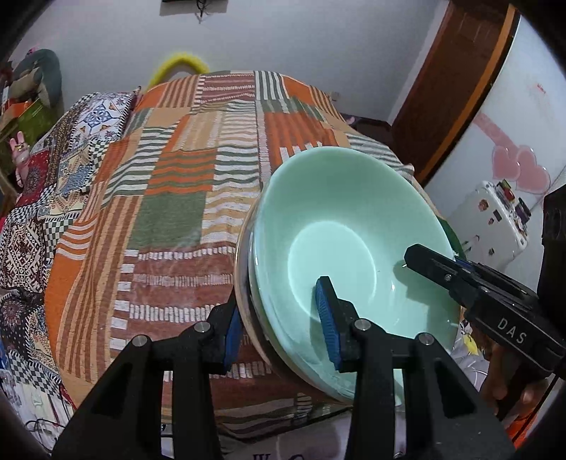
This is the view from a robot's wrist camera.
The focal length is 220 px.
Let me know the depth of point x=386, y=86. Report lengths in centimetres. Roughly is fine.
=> About 168 centimetres from the camera.
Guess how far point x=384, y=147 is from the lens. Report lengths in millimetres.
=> It's roughly 493 millimetres from the lens.
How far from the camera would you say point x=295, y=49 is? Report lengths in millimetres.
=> That's 1174 millimetres.
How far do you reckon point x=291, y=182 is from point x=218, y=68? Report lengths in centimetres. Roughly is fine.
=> It comes to 153 centimetres.
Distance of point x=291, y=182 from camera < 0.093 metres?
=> no
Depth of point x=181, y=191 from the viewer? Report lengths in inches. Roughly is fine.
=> Somewhere near 12 inches.
